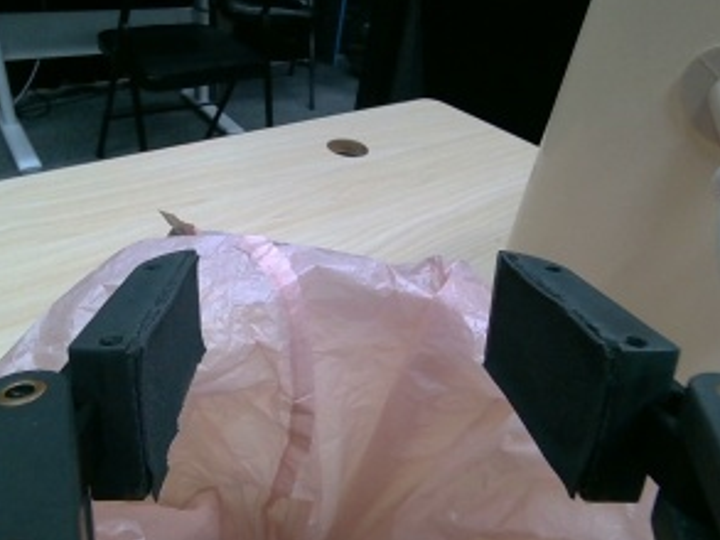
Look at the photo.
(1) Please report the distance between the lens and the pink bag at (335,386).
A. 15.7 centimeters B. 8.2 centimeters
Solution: A
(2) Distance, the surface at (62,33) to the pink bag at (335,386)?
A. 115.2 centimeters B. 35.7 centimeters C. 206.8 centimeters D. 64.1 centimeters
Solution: C
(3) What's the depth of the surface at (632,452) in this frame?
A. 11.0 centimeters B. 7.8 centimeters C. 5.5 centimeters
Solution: B
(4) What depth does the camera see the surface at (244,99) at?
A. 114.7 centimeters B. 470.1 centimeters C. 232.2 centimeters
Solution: C
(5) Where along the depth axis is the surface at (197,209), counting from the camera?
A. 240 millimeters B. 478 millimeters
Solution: B
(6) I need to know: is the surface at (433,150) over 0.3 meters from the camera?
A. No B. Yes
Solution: B
